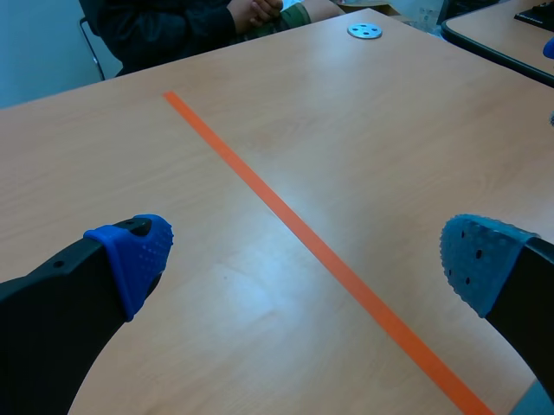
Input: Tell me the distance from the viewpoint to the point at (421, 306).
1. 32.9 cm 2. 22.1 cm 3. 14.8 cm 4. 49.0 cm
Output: 1.
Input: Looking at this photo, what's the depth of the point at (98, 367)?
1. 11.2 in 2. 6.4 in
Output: 1.
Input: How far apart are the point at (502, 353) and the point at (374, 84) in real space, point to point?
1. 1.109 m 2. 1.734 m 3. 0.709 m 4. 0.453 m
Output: 4.
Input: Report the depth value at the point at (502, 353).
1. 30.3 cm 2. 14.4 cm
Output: 1.
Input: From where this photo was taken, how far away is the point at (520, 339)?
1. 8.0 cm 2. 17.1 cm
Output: 1.
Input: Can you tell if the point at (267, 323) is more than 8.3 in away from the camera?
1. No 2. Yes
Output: 2.
